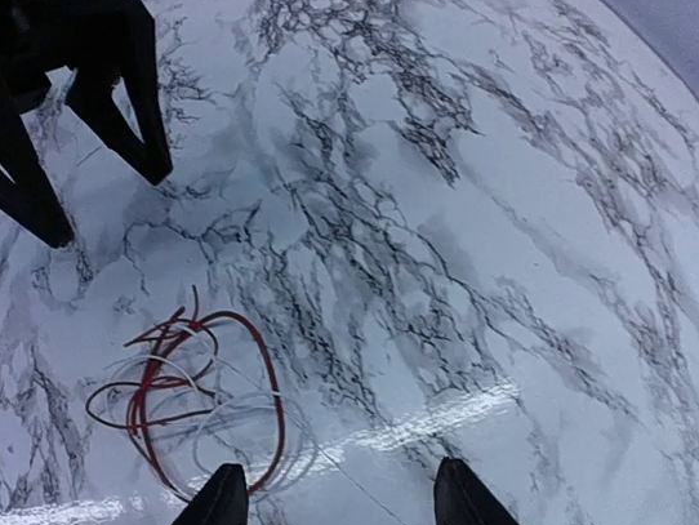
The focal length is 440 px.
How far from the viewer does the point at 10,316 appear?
0.263 metres

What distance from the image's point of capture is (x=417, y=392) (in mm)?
241

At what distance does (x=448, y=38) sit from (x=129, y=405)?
397mm

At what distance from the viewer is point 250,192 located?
0.987ft

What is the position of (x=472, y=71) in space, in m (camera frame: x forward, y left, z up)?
(0.353, -0.107, 0.165)

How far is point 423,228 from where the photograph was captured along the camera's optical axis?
0.286m

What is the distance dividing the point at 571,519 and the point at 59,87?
22.25 inches

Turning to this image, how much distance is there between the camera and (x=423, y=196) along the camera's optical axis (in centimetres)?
29.7

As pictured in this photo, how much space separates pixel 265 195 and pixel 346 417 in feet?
0.514

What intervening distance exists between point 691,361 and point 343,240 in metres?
0.258

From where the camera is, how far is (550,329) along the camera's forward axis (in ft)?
0.834

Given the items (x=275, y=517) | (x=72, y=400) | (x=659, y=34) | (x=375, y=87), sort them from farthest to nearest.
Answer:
(x=659, y=34), (x=375, y=87), (x=72, y=400), (x=275, y=517)

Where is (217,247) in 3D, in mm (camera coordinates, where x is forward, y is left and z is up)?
(283, 87, 10)

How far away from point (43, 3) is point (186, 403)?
0.218 m

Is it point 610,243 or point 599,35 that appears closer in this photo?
point 610,243

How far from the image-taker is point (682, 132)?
1.074ft

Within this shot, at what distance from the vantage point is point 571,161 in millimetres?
309

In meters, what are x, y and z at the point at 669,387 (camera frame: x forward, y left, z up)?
(0.233, -0.211, -0.082)

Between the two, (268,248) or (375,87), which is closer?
(268,248)

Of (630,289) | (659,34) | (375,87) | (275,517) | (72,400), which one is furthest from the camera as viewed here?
(659,34)

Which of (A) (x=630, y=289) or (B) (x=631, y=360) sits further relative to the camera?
(A) (x=630, y=289)

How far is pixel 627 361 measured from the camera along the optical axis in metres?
0.243

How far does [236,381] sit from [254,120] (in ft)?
0.653
